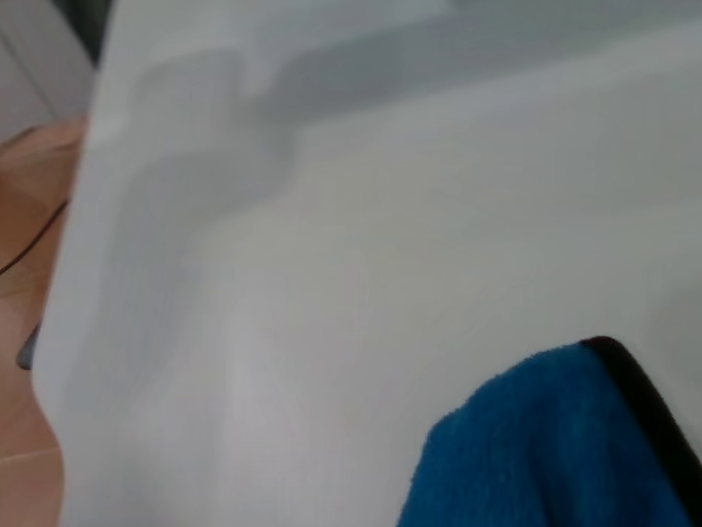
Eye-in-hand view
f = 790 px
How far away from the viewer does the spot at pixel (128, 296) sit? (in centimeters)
Around 32.4 cm.
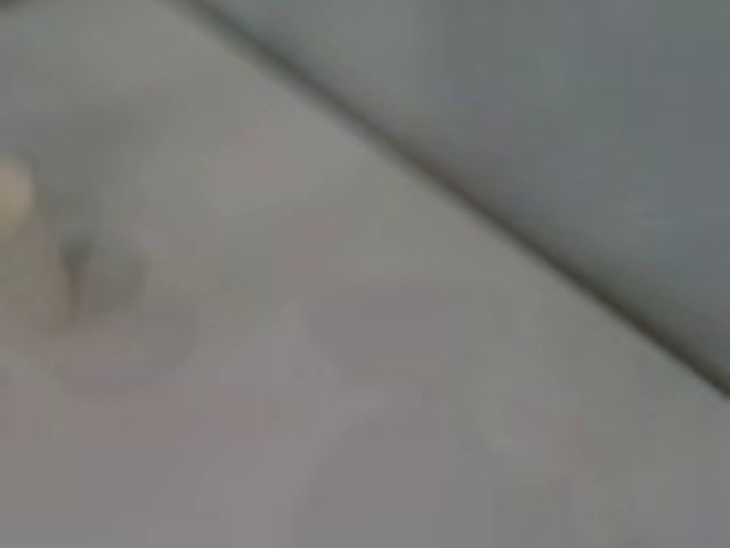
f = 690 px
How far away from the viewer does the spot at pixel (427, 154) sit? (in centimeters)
Around 45.0 cm.
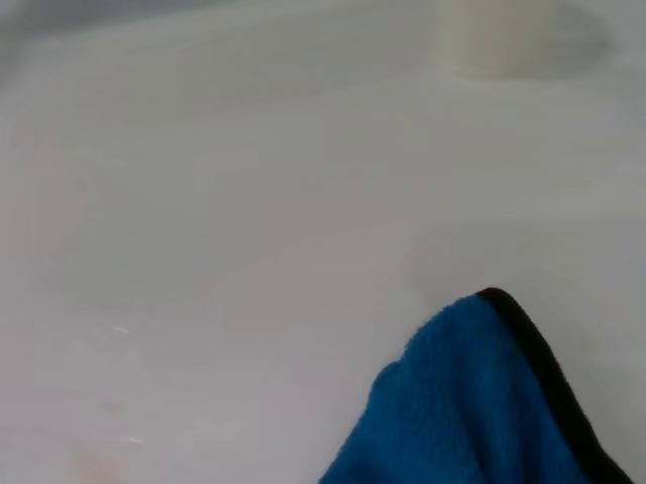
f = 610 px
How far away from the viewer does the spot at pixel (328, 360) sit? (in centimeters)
Around 22.6 cm.
